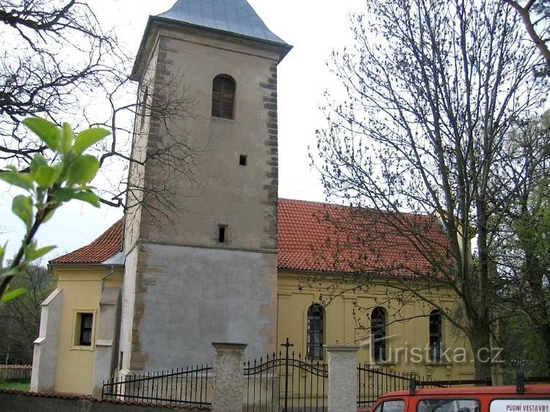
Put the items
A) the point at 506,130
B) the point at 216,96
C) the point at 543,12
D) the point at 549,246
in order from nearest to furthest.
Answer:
the point at 543,12 < the point at 506,130 < the point at 549,246 < the point at 216,96

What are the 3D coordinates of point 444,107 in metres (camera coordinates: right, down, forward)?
(3.44, -2.00, 11.86)

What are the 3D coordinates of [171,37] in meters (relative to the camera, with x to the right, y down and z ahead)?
(-2.98, -4.85, 16.84)

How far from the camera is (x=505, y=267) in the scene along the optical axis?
14.6m

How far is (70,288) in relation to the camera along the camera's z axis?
18964 mm

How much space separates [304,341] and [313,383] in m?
1.35

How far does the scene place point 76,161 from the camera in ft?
4.93

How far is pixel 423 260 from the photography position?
21129mm

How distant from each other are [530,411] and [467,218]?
521 cm

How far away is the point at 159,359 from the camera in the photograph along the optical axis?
14.8 meters

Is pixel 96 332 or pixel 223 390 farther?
pixel 96 332

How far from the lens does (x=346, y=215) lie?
13.2 meters

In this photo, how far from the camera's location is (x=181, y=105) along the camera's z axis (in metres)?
16.2

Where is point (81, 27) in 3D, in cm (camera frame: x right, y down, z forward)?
(-335, -309, 1011)

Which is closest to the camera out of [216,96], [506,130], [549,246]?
[506,130]

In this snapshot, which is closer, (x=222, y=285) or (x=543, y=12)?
(x=543, y=12)

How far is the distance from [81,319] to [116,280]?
6.13 feet

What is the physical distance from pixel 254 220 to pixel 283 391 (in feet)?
18.4

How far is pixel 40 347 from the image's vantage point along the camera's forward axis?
17917 millimetres

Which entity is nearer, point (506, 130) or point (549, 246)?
point (506, 130)

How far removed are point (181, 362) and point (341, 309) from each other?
7.50 m

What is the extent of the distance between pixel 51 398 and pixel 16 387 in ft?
65.0

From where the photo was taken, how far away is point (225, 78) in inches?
687
